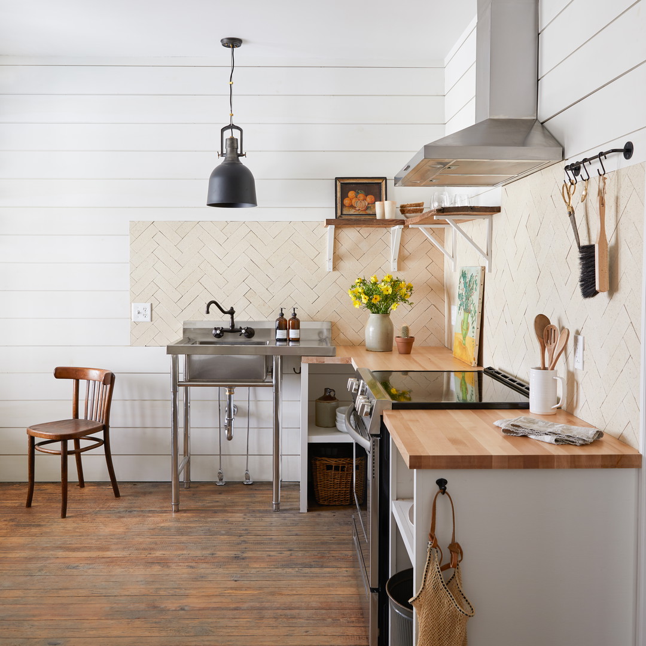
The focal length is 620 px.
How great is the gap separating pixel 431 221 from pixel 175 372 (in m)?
1.56

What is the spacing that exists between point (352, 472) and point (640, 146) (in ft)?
7.48

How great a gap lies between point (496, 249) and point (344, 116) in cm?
142

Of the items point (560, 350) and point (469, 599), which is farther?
point (560, 350)

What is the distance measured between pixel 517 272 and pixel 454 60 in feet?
5.18

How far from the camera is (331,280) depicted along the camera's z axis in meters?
3.76

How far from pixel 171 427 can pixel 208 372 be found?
1.26 ft

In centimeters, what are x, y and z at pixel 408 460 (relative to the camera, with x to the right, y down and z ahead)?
(21, 34, 152)

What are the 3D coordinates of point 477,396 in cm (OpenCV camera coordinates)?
(55, 26, 220)

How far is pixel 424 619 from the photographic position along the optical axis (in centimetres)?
148

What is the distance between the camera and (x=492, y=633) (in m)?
1.55

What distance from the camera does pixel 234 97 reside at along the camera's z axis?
3.68 meters

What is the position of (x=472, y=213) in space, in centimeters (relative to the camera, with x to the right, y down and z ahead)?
(65, -48, 268)

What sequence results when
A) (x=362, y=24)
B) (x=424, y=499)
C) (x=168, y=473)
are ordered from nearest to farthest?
(x=424, y=499)
(x=362, y=24)
(x=168, y=473)

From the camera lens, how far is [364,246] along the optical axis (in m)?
3.75

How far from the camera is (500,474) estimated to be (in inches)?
61.1

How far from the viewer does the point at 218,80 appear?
144 inches

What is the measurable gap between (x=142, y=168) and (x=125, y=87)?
1.58 ft

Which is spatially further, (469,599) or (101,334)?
(101,334)

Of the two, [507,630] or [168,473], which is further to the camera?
[168,473]

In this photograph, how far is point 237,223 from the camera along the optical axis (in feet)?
12.2

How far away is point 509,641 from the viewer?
5.10 feet

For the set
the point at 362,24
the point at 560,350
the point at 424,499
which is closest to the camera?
the point at 424,499
